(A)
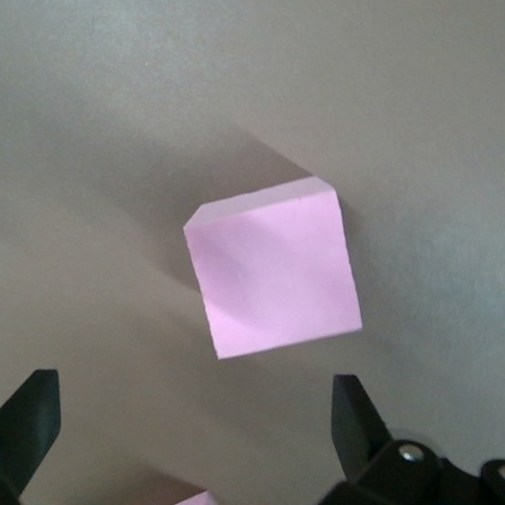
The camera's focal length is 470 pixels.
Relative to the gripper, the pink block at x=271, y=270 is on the right.
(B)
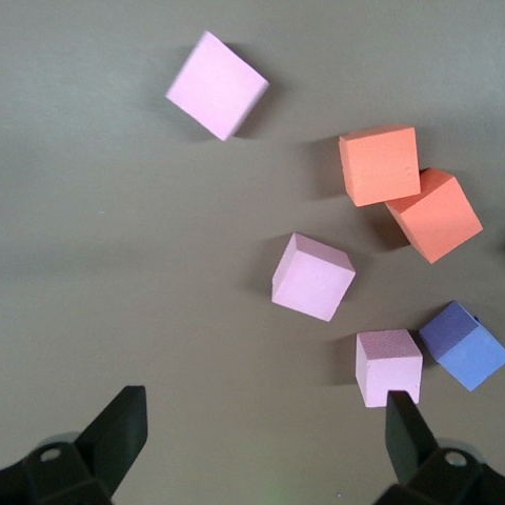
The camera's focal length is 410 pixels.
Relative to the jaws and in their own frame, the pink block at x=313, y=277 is thirty millimetres to the right, twenty-one millimetres up and two hundred thirty-six millimetres forward.
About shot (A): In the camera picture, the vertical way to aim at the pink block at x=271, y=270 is up.
